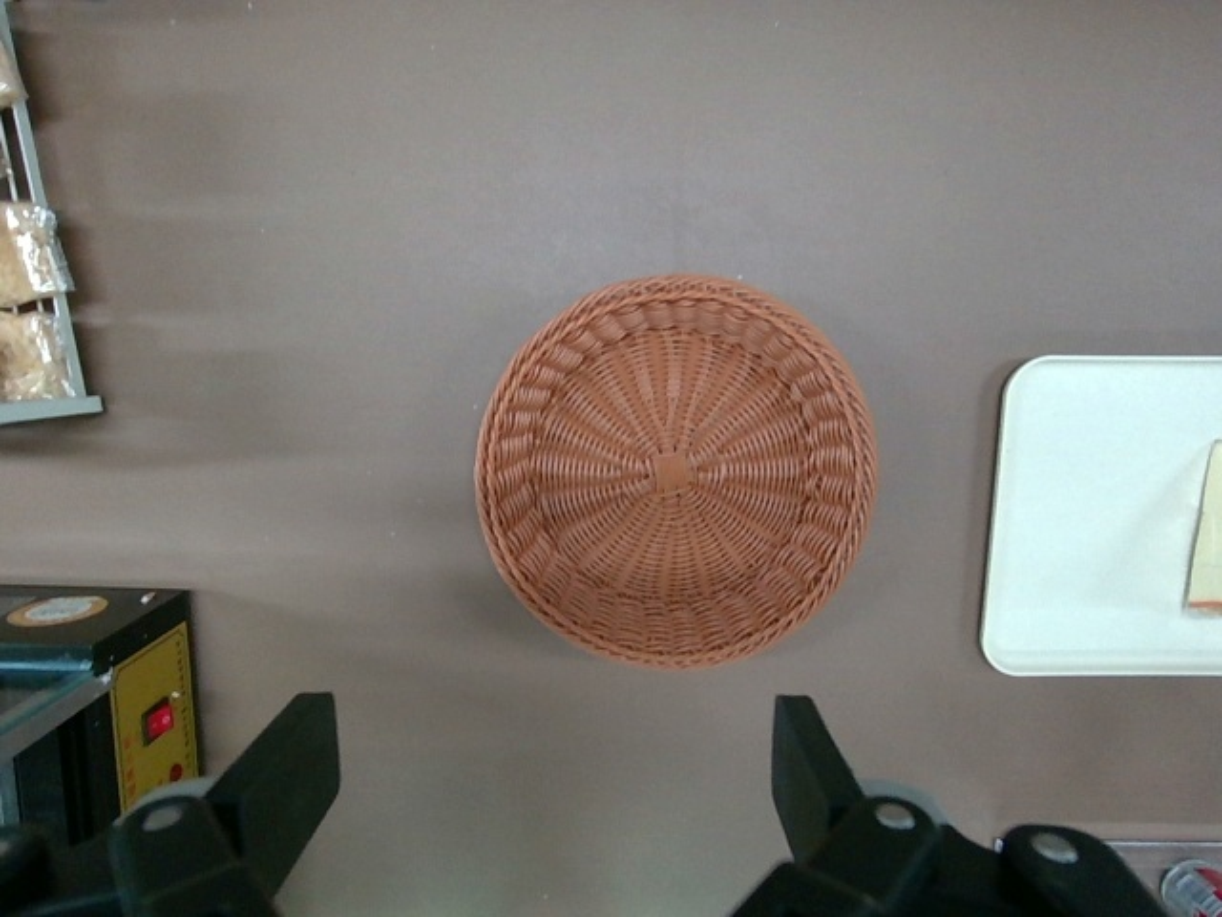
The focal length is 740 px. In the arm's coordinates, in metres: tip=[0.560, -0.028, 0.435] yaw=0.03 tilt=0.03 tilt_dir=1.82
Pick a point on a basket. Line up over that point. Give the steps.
Basket: pixel (676, 457)
Spot straight below the gripper: (601, 461)
Offset right in the image ≈ 0.059 m
Offset up in the image ≈ 0.002 m
Image right, in the arm's axes = (cos(yaw), sin(yaw)) = (cos(0.03), sin(0.03)) = (1.000, 0.030)
Image up, in the arm's axes = (-sin(yaw), cos(yaw)) = (-0.030, 1.000)
Move = offset right · image right + offset up · image up = 0.059 · (1.000, 0.030) + 0.002 · (-0.030, 1.000) = (0.059, 0.004) m
Goal = tip + move = (0.560, -0.028) + (0.059, 0.004) = (0.619, -0.024) m
Length of the move = √(0.059² + 0.004²) = 0.059 m
Lined up already (within 0.02 m)? 0.059 ≥ 0.02, so no
